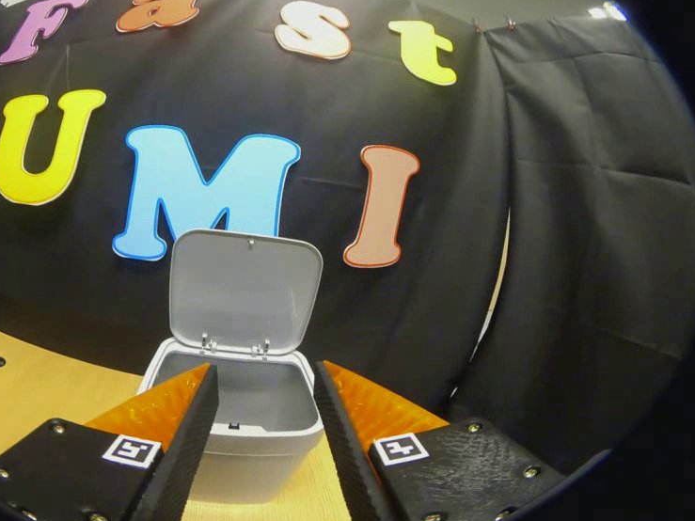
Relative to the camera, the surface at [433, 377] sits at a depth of 76.1 cm.
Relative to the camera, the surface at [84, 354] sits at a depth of 47.8 cm.
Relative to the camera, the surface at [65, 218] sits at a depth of 39.1 cm.
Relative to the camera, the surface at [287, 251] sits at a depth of 35.4 cm.
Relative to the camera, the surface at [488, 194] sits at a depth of 68.1 cm.
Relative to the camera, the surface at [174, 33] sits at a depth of 38.8 cm.
